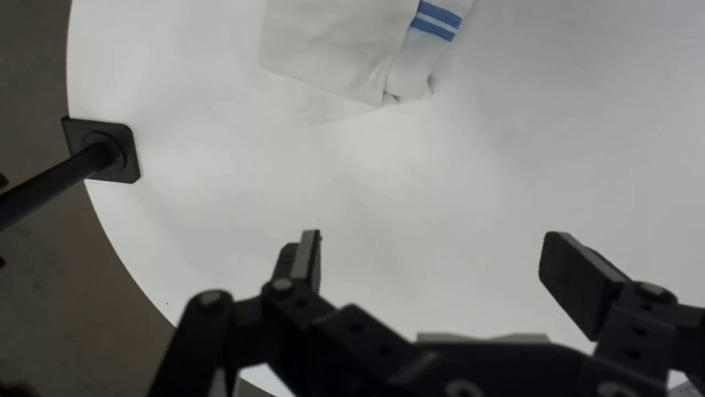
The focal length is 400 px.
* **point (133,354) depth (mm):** 1882
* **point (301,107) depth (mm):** 456
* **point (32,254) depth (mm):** 1665
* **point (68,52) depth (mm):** 463
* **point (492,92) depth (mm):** 414
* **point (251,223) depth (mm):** 536
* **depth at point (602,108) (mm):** 401
